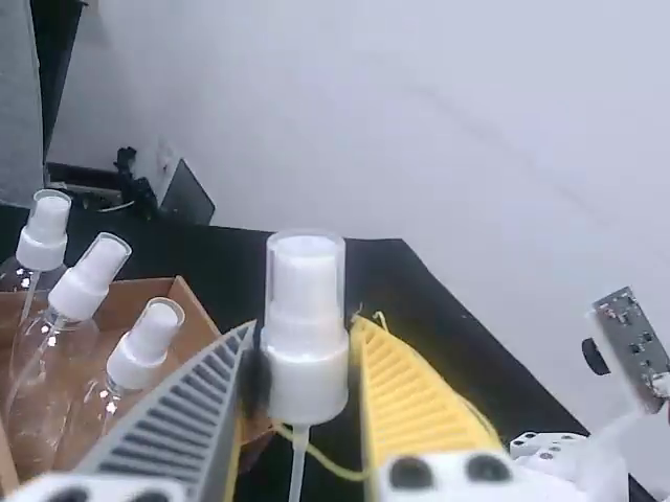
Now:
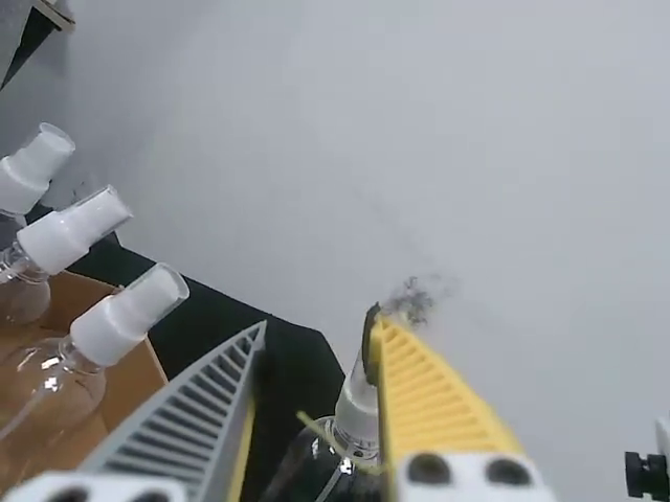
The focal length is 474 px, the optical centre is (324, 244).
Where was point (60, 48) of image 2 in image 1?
[98, 26]
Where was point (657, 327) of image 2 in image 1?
out of view
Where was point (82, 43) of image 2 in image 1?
[114, 14]
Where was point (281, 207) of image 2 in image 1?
[336, 126]
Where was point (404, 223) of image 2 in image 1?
[463, 109]
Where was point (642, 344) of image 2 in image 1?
out of view
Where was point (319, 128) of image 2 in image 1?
[352, 29]
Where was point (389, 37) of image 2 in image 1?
out of view
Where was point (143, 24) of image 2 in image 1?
out of view
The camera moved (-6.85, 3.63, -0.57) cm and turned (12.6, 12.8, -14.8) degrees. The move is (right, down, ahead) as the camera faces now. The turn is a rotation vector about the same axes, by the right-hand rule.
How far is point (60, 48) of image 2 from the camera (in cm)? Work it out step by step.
Same point in image 1: (98, 26)
Lens distortion: small
Without the rotation = (98, 26) rotated by (-12.6, -12.8, 14.8) degrees = (36, 59)
Parallax in x = 36 - 60 = -24 px
Pixels from centre = 36 - 324 = -288 px
Depth = (focal length × move right - pixels from centre × move ahead) / parallax = (474 × (-6.85) - (-288) × (-0.57)) / (-24) = (-3246.9 - 164.16) / (-24) = -3411.06 / (-24) = 142.1 cm
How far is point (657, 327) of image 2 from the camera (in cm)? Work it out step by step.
Same point in image 1: out of view, so can't triangulate
Estimated depth ≈ 62.0 cm
